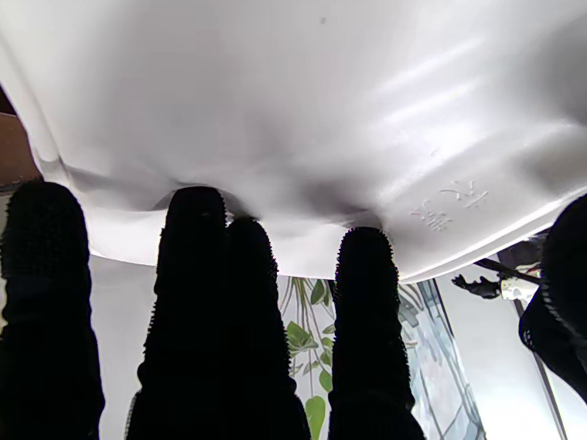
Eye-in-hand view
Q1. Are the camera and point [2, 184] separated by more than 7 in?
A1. yes

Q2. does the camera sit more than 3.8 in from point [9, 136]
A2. yes

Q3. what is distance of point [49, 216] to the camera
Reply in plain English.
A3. 3.5 in or so.

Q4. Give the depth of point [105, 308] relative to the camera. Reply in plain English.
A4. 21.7 in.

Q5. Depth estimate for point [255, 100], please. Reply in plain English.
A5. Roughly 3.8 in.

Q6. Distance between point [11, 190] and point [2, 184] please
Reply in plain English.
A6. They're about 0.5 in apart.

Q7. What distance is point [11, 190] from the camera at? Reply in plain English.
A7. 10.6 in, roughly.

